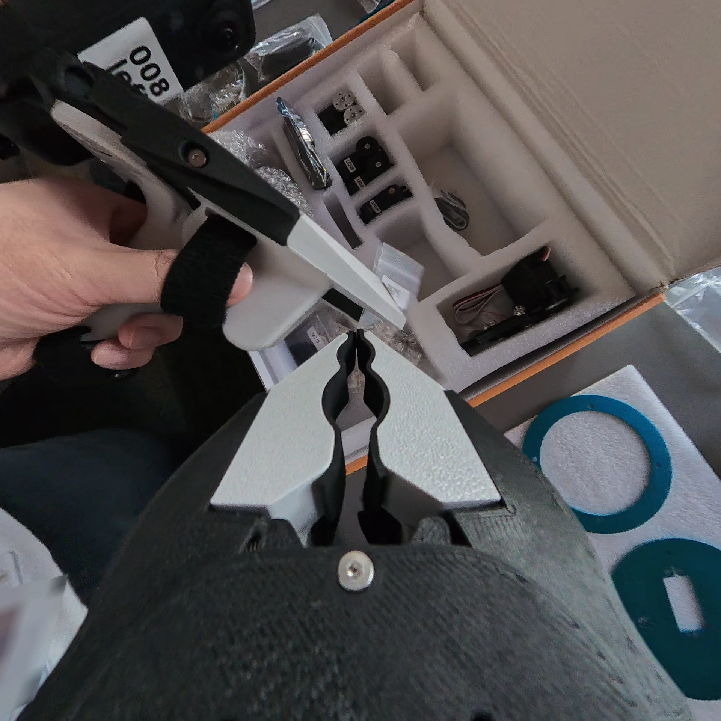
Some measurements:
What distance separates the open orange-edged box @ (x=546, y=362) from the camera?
0.213 m
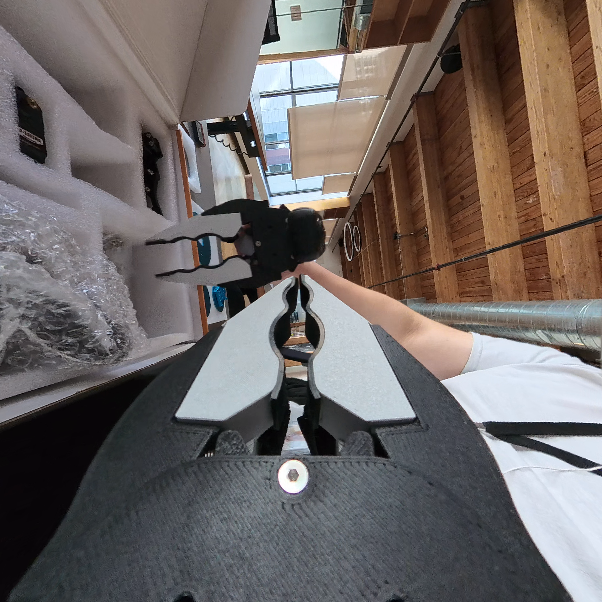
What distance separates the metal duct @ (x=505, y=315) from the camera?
2.299 m
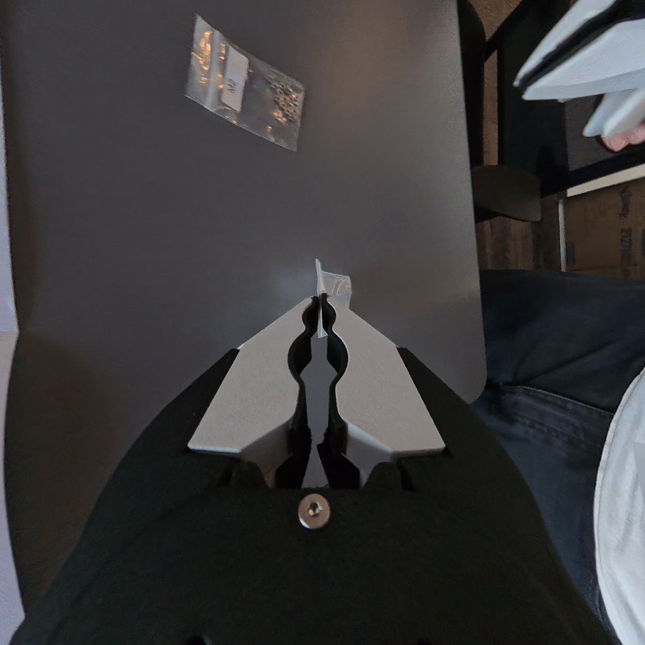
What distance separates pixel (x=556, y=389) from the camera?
0.323 m
